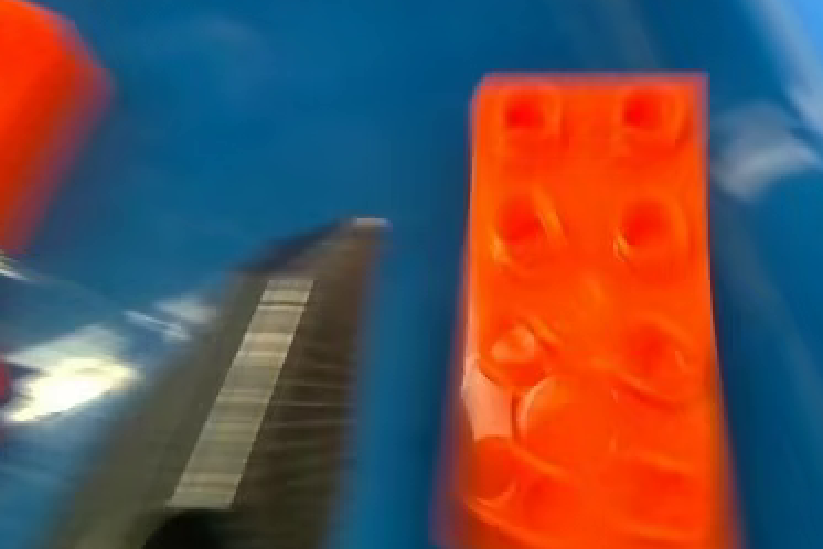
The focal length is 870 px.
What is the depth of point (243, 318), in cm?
7.1
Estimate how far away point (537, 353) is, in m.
0.106
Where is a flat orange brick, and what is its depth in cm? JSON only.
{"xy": [592, 320], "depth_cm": 10.8}
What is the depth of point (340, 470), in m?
0.089
